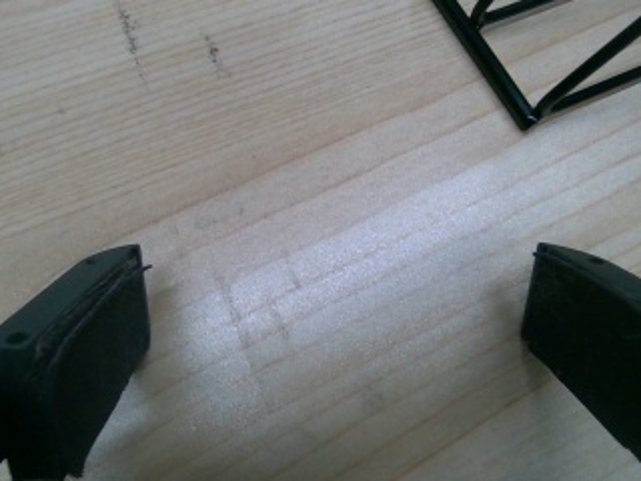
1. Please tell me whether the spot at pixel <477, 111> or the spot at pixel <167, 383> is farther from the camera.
the spot at pixel <477, 111>
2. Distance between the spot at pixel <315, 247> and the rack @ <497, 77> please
around 70 millimetres
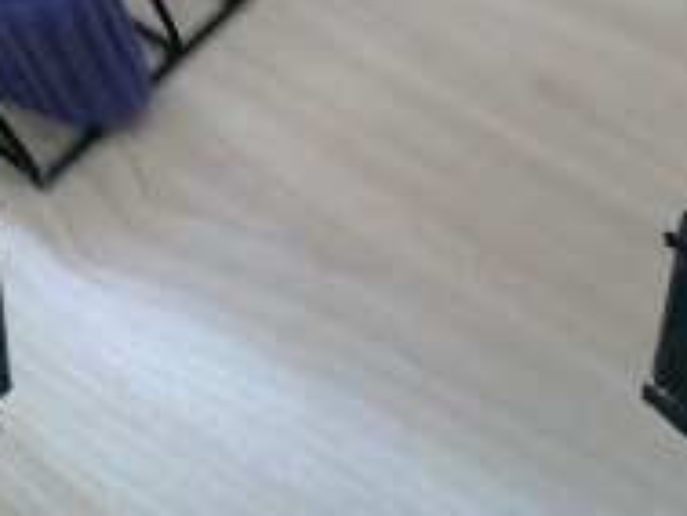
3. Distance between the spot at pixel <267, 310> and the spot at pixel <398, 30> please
around 109 millimetres
